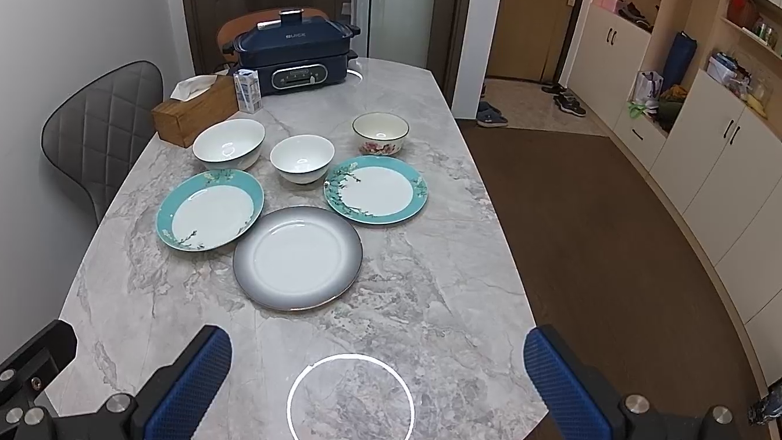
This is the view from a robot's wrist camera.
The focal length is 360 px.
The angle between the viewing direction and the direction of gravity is 44 degrees.
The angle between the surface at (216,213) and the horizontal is 1 degree.
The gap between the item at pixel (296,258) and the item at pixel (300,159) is 2 inches.
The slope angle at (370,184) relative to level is 1 degree.
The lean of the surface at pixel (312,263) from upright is 86 degrees.
